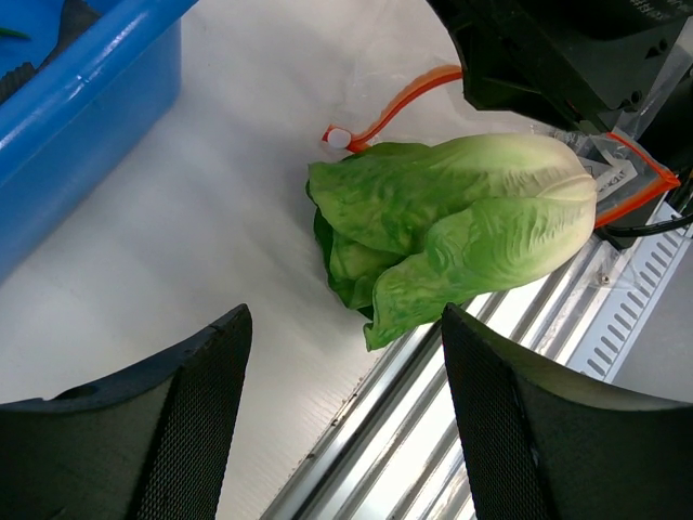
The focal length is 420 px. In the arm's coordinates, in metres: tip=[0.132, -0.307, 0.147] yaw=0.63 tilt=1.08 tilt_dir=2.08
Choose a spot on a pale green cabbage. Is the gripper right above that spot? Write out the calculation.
Pale green cabbage: at (425, 228)
Going straight down, the gripper lands at: (301, 320)
Gap right in the image: about 0.046 m
Gap up in the image: about 0.039 m
Image right, in the arm's axes = (cos(yaw), sin(yaw)) = (cos(0.63), sin(0.63)) = (0.808, 0.589)
Image up, in the arm's axes = (-sin(yaw), cos(yaw)) = (-0.589, 0.808)
Move = gap right * image right + gap up * image up = 0.046 * (0.808, 0.589) + 0.039 * (-0.589, 0.808) = (0.014, 0.059) m
Goal = tip + move = (0.132, -0.307) + (0.014, 0.059) = (0.146, -0.248) m
Length of the move = sqrt(0.014^2 + 0.059^2) = 0.061 m
Lined up (within 0.02 m)? 0.061 >= 0.02, so no
